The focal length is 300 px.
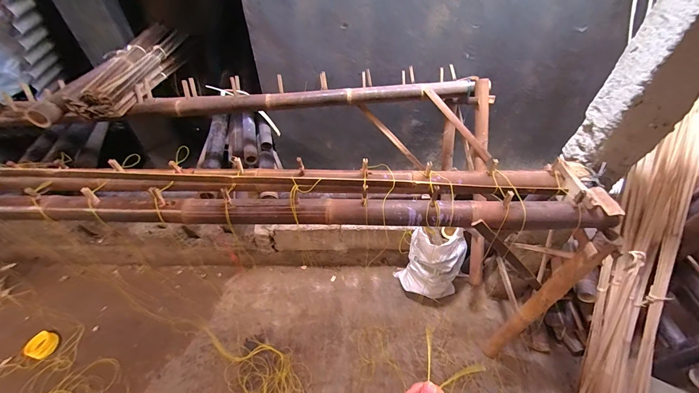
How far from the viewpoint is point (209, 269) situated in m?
1.628

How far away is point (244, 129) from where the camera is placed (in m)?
1.600

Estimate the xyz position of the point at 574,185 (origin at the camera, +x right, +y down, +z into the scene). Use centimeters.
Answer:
(62.5, -3.1, 83.3)

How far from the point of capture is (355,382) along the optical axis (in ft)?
4.249

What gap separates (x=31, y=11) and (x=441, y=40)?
204.8 cm

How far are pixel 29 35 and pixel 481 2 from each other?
2.145m

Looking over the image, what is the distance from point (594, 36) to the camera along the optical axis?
1.294 metres

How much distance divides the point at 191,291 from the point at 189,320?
250 millimetres

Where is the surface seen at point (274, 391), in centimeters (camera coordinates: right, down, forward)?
(-32.0, 83.1, 127.6)

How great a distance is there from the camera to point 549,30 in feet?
4.086

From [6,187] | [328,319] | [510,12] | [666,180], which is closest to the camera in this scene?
[6,187]

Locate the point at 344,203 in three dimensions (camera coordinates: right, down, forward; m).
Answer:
(-0.014, 0.019, 0.799)

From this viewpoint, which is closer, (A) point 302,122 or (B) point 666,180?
(B) point 666,180

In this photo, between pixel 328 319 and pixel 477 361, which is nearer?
pixel 477 361

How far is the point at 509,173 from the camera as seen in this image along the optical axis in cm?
89.6

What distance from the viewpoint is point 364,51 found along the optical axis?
137.7 centimetres

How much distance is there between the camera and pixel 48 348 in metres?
1.318

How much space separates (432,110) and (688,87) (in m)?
0.959

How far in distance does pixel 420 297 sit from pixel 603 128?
41.39 inches

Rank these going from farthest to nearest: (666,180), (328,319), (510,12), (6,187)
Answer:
(328,319) > (510,12) > (666,180) > (6,187)

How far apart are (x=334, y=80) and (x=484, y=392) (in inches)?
60.94

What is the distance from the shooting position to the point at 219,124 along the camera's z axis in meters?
1.739
